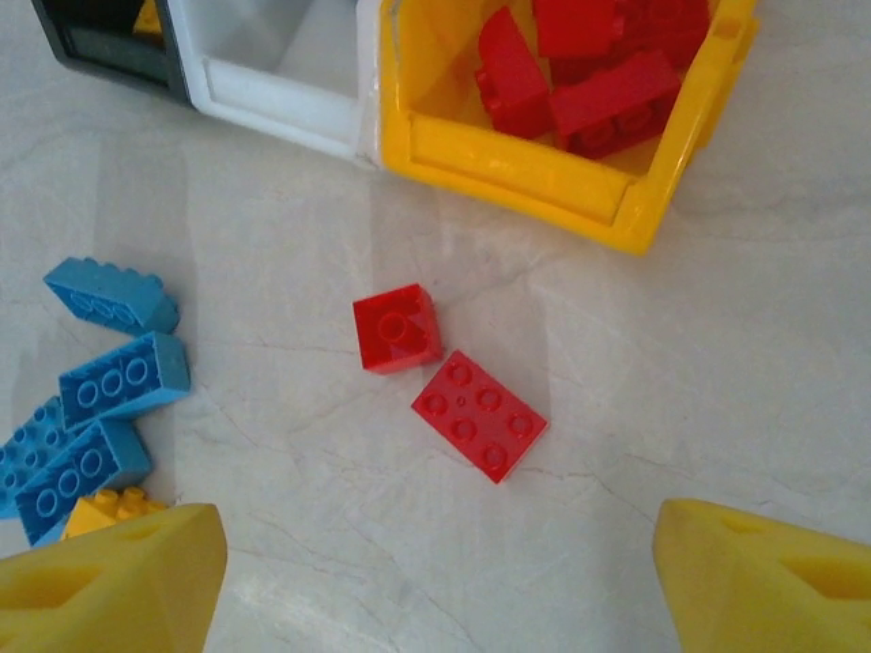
Query: In the picture, does the glossy red brick at [512, 85] sit to the left or to the right of the jaws of the gripper?
Result: right
Query: So in this frame, is the gripper off to the left or the right of the red lego at [464, 402]?
Result: left
Query: Along the camera's axes, how far is it from the red lego at [464, 402] to the yellow-orange bin at [440, 142] in each of left/right, up/down and forward/back? Answer in cm.
Result: left by 1.0, up by 10.6 and forward by 0.3
